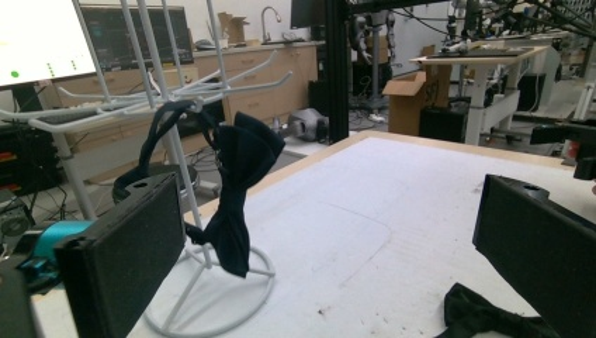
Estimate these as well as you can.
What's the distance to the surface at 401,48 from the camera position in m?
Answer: Roughly 4.4 m from the viewpoint.
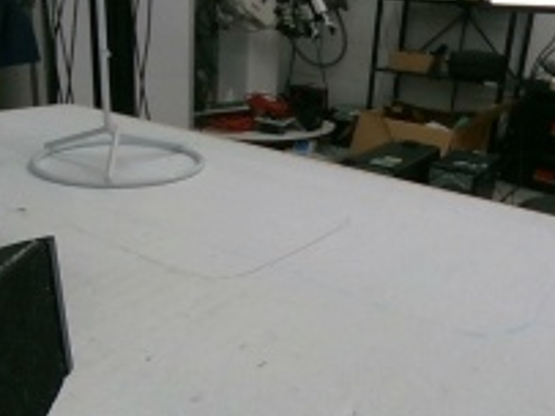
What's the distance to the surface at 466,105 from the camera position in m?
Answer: Roughly 3.1 m from the viewpoint.
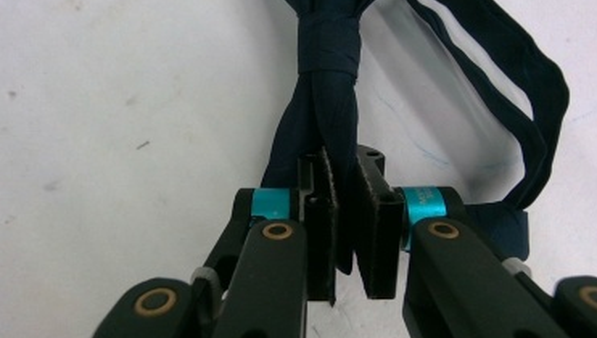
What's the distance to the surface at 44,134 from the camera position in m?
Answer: Roughly 0.1 m from the viewpoint.
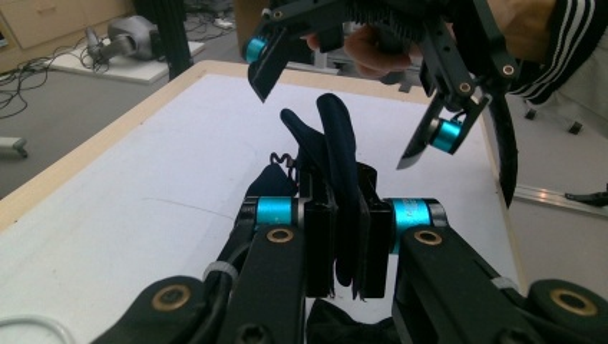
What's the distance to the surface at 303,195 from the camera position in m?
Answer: Roughly 0.1 m from the viewpoint.
